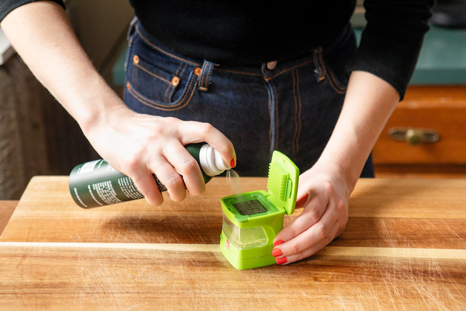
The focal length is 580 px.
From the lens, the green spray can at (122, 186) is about 665mm away.
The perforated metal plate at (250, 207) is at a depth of 647mm.
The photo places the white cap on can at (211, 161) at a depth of 627mm.
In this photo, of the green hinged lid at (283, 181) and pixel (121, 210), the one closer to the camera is the green hinged lid at (283, 181).
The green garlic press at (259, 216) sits 626mm from the camera.
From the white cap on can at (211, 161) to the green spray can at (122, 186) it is 115mm.
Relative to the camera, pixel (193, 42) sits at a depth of 757mm.
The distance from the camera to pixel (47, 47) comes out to 682mm.
